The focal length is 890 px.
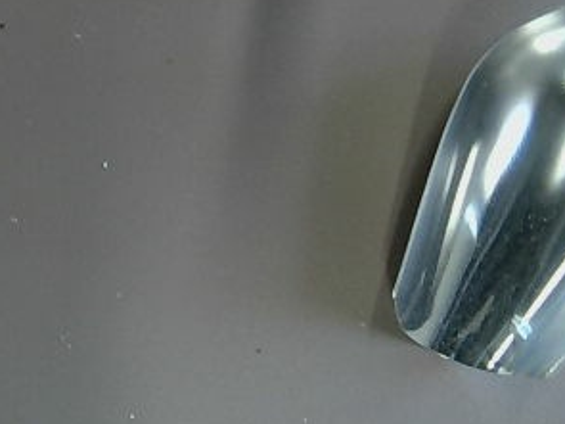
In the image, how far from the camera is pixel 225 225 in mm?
358

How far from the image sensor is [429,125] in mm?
367

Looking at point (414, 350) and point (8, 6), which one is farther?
point (414, 350)

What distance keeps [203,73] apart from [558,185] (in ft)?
0.466

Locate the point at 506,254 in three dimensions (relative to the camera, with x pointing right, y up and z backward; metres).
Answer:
(0.085, -0.016, -0.354)

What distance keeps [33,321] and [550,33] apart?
226 mm

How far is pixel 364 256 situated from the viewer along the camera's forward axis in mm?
366

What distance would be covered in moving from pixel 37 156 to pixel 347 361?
0.150m

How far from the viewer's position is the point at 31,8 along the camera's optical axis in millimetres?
345

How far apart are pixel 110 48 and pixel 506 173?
162mm

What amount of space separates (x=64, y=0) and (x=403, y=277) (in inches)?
6.81

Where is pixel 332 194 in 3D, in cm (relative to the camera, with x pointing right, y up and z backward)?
(2.0, 0.7, -36.3)

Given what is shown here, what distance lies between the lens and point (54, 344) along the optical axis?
1.151 ft

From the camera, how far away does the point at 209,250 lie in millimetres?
358

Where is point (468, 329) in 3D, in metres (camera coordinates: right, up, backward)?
(0.071, -0.045, -0.360)

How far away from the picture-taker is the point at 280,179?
360 mm

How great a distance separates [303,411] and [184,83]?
5.53 inches

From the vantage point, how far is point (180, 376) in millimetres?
358

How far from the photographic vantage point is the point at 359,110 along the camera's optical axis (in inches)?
14.30
